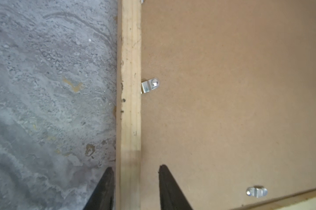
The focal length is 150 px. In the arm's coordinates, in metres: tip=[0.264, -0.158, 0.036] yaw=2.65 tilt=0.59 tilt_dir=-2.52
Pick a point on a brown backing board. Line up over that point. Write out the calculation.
Brown backing board: pixel (249, 69)
Going straight down, the gripper lands at: (135, 174)
Gap right in the image ≈ 0.123 m
Gap up in the image ≈ 0.073 m
Image right, in the arm's axes = (cos(yaw), sin(yaw)) = (cos(2.65), sin(2.65)) = (-0.882, 0.472)
Image up, in the arm's axes = (-sin(yaw), cos(yaw)) = (-0.472, -0.882)
Move = gap right × image right + gap up × image up = 0.123 × (-0.882, 0.472) + 0.073 × (-0.472, -0.882) = (-0.143, -0.006) m
New position = tip + move = (0.264, -0.158) + (-0.143, -0.006) = (0.121, -0.164) m
Distance to move = √((-0.143)² + (-0.006)²) = 0.143 m
Lined up before the move (within 0.02 m)? 0.143 ≥ 0.02, so no
